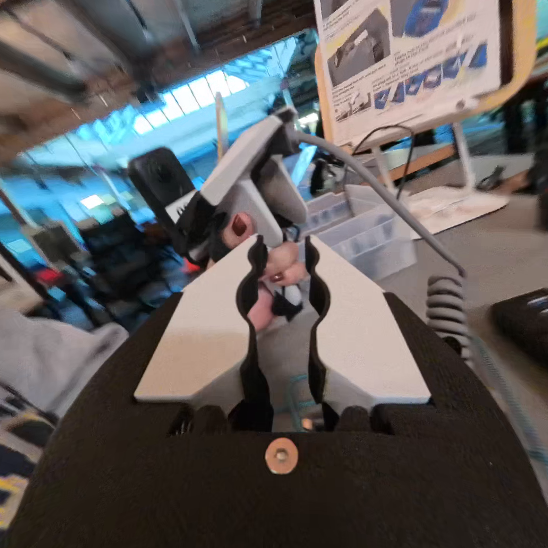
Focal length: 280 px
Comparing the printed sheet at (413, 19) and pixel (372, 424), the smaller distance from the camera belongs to pixel (372, 424).
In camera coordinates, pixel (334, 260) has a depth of 11.1 cm.
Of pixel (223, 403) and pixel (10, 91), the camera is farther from pixel (10, 91).
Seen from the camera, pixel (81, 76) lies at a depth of 472.4 cm.
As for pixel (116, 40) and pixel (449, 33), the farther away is pixel (116, 40).
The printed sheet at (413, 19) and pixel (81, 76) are 628.4 cm apart.
